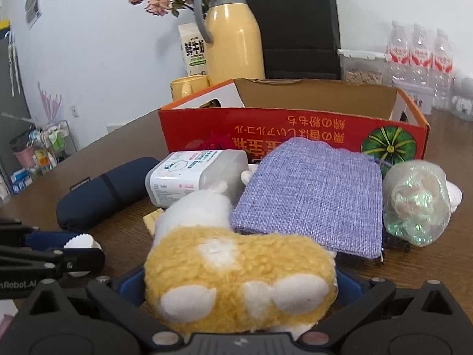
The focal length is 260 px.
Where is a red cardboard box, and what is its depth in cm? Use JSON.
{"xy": [240, 113], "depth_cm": 26.6}
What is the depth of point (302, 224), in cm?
15.0
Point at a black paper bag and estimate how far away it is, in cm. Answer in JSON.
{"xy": [295, 12], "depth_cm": 48.8}
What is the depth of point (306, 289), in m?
0.094
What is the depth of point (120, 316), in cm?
6.2
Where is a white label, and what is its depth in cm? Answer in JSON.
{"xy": [175, 179], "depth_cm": 21.3}
